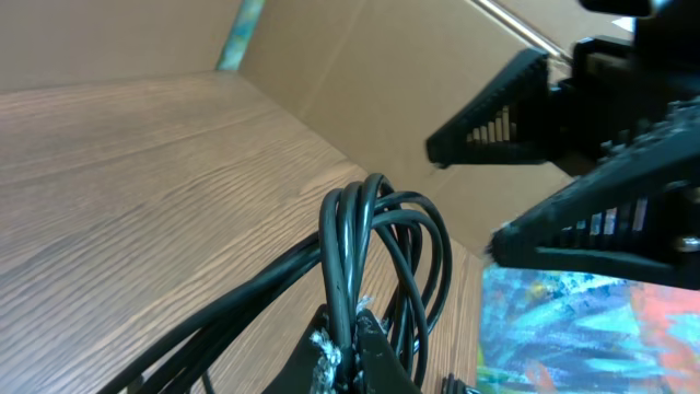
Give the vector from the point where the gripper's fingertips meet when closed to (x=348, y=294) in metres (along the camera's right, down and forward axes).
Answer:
(0.000, -0.012, -0.016)

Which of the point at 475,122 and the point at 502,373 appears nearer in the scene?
the point at 475,122

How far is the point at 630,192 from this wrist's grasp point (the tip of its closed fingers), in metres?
0.099

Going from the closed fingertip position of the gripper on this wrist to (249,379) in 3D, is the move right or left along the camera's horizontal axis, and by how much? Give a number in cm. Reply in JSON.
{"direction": "left", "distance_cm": 10.8}

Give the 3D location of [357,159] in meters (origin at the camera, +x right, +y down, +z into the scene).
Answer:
(0.015, -0.094, 0.882)

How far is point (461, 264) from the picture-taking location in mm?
799

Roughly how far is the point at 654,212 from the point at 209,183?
556 mm

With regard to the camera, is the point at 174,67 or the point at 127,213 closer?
the point at 127,213

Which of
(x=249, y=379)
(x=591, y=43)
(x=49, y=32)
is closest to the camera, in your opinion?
(x=591, y=43)

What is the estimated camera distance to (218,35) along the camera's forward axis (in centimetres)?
78.8

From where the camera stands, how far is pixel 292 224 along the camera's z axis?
0.600 m

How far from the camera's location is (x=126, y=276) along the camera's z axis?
392 mm

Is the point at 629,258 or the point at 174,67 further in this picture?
the point at 174,67

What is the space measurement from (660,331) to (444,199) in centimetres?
54.9

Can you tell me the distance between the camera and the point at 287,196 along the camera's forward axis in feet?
2.124

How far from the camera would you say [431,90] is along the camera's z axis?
758 mm

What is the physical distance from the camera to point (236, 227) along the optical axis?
53.0 centimetres

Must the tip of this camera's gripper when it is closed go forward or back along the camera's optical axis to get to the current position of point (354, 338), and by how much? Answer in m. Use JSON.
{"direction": "back", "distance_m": 0.019}

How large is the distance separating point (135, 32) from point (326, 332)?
71.4cm

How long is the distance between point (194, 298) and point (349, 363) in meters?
0.395

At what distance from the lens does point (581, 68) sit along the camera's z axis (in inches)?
7.24

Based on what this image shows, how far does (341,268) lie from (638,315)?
38.77 inches

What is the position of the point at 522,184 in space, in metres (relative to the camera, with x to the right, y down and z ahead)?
(0.368, -0.028, 0.763)

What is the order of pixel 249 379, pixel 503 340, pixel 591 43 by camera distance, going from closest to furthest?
pixel 591 43
pixel 249 379
pixel 503 340

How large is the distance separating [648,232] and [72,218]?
1.684 ft

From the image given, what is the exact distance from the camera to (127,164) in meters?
0.505

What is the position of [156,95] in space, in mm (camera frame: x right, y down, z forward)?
(-362, -190, 659)
